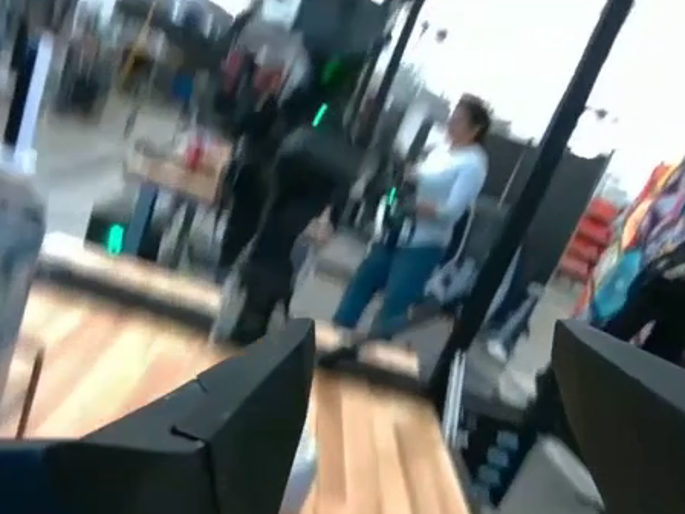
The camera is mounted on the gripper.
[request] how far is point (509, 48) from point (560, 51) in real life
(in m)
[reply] roughly 0.366 m
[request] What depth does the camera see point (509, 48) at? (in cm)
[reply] 353.6 cm or so.
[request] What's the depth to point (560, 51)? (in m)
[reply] Somewhere near 3.461 m.
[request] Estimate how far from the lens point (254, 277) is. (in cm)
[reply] The depth is 84.9 cm.
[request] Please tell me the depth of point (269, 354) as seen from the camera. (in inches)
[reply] Close to 3.4 in.
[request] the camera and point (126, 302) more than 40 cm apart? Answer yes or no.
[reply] Yes
